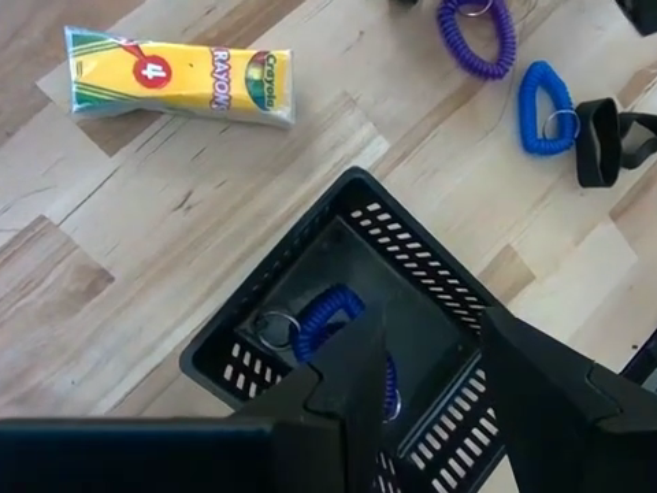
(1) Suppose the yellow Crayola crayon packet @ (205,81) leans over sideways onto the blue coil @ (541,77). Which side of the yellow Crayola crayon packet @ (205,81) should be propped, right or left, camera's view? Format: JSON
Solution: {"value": "right"}
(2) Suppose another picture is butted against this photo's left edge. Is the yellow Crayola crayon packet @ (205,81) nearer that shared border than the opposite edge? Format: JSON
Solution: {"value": "yes"}
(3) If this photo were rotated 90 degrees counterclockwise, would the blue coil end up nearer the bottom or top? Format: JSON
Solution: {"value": "top"}
